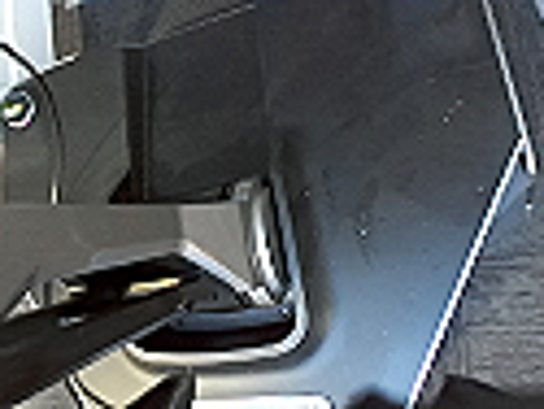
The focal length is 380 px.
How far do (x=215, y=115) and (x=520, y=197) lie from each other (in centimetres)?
34.7

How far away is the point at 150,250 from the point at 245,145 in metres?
0.272

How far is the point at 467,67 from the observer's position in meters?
0.380

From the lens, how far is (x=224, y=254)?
0.938 feet

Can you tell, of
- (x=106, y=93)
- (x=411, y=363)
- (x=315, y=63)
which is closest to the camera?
(x=411, y=363)

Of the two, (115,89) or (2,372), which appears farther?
(115,89)

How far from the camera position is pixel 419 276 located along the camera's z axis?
36.7cm

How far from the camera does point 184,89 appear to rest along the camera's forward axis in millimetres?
510

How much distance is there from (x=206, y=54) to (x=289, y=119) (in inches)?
6.97

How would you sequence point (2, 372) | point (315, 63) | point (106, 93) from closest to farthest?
1. point (2, 372)
2. point (315, 63)
3. point (106, 93)

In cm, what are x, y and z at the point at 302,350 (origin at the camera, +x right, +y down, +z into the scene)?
(3.1, 14.9, 38.7)

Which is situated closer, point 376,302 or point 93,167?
point 376,302

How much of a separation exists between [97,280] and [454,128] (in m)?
0.351

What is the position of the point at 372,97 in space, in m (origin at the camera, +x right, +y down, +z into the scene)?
(0.104, -0.111, 0.402)

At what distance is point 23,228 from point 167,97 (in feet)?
1.361

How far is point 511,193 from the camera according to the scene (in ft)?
1.198

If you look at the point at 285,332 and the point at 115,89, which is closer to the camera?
the point at 285,332

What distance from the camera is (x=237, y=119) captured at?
47.5 centimetres

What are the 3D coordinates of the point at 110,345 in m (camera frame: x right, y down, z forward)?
(-0.080, 0.070, 0.182)

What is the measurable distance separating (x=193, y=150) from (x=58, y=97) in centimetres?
22.2

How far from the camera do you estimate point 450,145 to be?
376 millimetres

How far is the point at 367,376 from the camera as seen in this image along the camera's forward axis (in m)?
0.368

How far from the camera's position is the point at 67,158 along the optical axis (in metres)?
0.506
